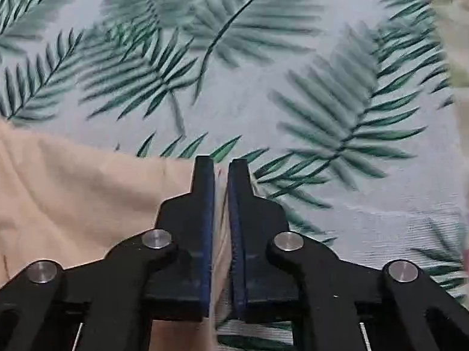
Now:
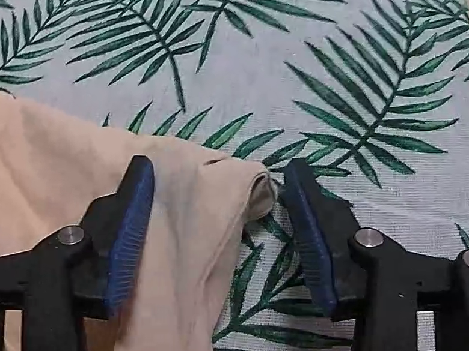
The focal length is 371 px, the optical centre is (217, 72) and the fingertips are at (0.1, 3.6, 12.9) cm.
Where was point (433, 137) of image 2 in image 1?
[402, 144]
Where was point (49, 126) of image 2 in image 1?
[68, 156]
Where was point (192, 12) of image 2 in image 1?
[187, 51]
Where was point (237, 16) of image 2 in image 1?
[227, 52]
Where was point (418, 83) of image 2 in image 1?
[388, 99]
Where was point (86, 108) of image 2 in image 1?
[99, 140]
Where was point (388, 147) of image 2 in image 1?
[362, 156]
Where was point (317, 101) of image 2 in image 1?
[298, 121]
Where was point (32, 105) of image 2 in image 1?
[50, 138]
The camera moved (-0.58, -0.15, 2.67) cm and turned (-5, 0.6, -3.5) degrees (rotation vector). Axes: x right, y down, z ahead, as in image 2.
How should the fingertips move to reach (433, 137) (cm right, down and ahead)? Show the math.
Match in image 1: (402, 144)
Lens distortion: too large to triangulate
Depth ~ 13.6 cm
Right of the camera ~ 9.1 cm
Down from the camera ~ 2.8 cm
From the fingertips = (right, down, depth) - fingertips = (9.1, 2.8, 13.6) - (0.1, 3.6, 12.9) = (9.0, -0.8, 0.7) cm
Between the fingers? no
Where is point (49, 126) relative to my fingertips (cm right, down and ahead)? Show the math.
Match in image 1: (68, 156)
Lens distortion: too large to triangulate
Depth ~ 13.8 cm
Right of the camera ~ -6.8 cm
Down from the camera ~ 2.2 cm
From the fingertips = (right, down, depth) - fingertips = (-6.8, 2.2, 13.8) - (0.1, 3.6, 12.9) = (-6.9, -1.4, 0.9) cm
Between the fingers? no
